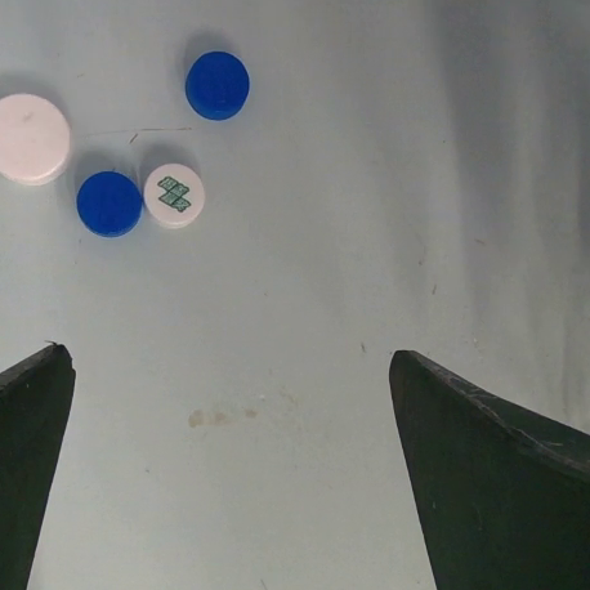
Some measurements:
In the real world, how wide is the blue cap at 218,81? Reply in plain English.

The real width of the blue cap at 218,81 is roughly 2.9 cm.

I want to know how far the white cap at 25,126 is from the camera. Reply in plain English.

From where the picture was taken, the white cap at 25,126 is about 24.7 cm away.

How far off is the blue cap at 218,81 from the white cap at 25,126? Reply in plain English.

The 3D distance between the white cap at 25,126 and the blue cap at 218,81 comes to 9.1 cm.

